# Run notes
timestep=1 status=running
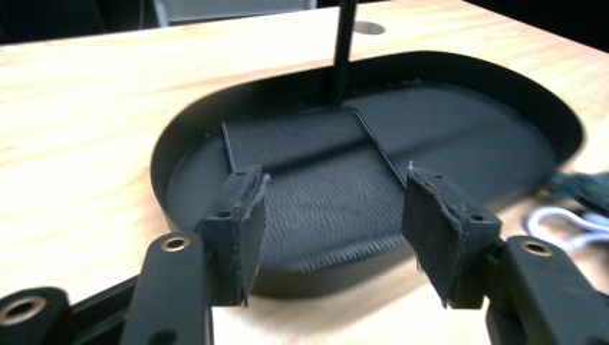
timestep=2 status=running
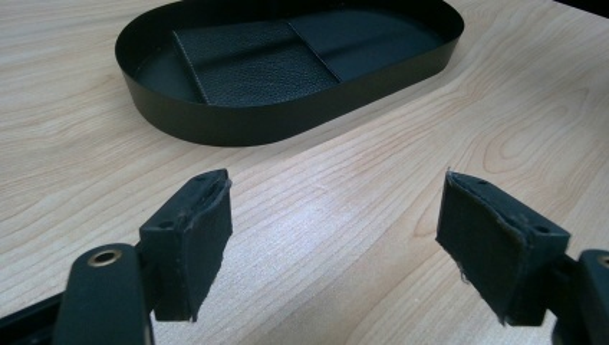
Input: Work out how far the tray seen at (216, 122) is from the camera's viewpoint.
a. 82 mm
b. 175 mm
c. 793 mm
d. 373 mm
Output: b.
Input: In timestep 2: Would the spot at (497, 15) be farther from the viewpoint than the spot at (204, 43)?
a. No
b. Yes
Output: b.
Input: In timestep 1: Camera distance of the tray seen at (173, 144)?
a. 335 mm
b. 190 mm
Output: b.
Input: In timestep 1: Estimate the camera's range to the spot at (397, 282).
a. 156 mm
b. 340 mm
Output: a.
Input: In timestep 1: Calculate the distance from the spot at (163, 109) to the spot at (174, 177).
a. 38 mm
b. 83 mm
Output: b.
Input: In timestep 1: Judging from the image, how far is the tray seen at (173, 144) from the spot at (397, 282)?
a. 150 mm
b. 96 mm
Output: a.
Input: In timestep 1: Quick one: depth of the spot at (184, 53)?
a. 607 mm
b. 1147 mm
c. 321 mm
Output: c.
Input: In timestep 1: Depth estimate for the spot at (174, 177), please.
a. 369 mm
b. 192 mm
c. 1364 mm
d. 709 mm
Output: b.
